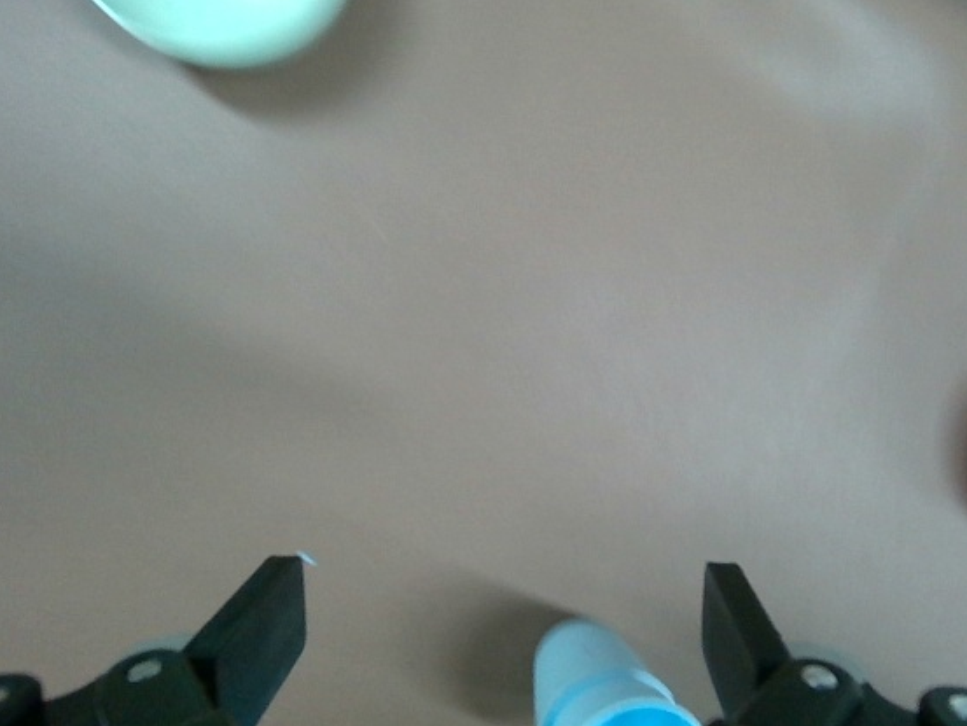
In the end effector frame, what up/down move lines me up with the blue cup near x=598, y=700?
4.4in down.
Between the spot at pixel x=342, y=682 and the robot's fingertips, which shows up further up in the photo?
The robot's fingertips.
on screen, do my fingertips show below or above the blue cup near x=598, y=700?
Above.
